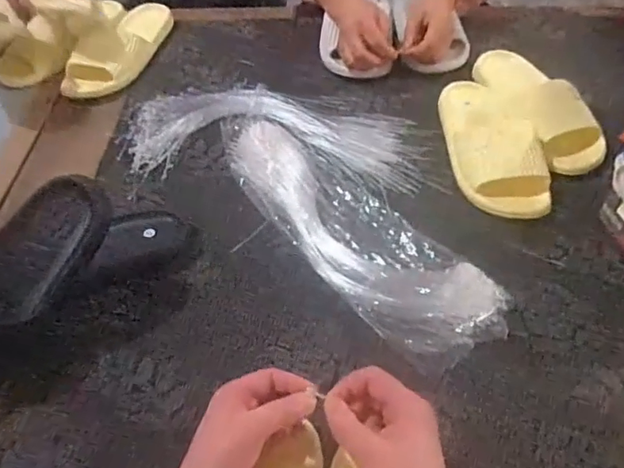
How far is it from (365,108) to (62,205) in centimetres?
45.4

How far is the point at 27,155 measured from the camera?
779 mm

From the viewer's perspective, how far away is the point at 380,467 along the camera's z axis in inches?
15.75

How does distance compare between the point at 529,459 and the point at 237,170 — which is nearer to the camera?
the point at 529,459

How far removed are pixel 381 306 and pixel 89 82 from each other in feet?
1.863

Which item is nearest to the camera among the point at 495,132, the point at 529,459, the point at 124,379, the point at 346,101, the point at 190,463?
the point at 190,463

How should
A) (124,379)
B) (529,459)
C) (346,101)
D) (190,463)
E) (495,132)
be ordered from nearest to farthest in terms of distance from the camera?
(190,463)
(529,459)
(124,379)
(495,132)
(346,101)

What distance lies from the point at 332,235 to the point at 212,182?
0.189 m

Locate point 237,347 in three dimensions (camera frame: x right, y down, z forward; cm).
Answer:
(-7.8, 11.9, 57.0)

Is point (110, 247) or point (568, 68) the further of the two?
point (568, 68)

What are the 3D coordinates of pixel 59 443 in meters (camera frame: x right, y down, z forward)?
(-0.241, 0.200, 0.518)

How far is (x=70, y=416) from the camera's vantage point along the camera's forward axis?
0.531 metres

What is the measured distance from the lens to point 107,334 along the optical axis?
564 mm

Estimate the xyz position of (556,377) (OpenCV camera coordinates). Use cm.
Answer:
(23.6, 13.9, 54.0)

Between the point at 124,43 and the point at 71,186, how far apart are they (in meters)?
0.422

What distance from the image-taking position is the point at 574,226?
683 mm

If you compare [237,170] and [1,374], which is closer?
[1,374]

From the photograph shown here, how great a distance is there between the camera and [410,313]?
1.914 feet

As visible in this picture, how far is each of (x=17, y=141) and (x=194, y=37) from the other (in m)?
0.325

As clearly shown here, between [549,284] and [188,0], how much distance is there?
1191 millimetres

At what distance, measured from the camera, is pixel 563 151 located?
2.359 ft

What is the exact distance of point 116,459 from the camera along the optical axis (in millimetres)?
512

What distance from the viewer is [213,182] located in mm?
725
